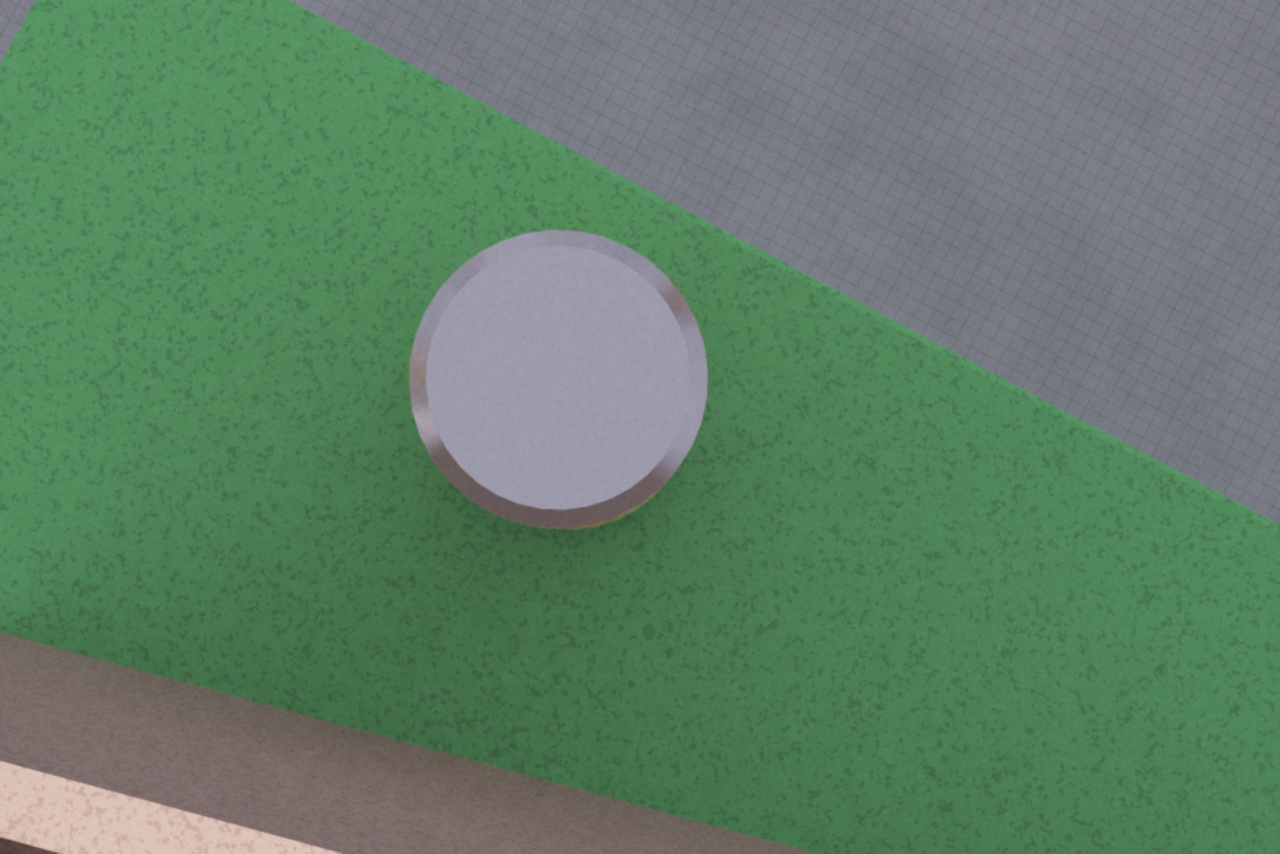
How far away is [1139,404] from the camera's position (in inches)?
52.36

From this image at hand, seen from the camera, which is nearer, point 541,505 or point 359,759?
point 541,505

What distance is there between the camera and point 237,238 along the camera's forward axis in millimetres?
679

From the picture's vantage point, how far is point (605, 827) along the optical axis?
1.979 ft

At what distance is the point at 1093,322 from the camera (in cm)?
133.2

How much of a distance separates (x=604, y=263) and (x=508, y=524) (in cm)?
13.7

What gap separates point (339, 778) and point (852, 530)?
17.7cm

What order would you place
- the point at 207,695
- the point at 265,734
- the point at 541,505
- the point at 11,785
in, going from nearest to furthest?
the point at 11,785, the point at 541,505, the point at 265,734, the point at 207,695

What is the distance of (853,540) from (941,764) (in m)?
0.064

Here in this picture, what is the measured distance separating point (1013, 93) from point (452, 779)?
803 mm

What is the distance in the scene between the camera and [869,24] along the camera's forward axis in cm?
133.7

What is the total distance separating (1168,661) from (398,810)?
0.787 ft

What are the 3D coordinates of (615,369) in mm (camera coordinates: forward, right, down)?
(556, -5, -13)

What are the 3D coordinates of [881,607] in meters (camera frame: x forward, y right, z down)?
(0.677, 0.064, 0.048)

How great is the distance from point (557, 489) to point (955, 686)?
0.167 metres

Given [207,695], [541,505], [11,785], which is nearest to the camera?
[11,785]

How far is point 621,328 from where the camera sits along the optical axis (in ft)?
1.827

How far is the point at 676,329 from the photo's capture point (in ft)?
1.827

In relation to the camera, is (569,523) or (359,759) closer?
(569,523)

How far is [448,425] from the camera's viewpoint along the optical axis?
55.6 centimetres

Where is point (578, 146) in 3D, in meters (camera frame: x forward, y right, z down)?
(1.334, -0.032, -0.147)

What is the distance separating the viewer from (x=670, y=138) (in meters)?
1.334
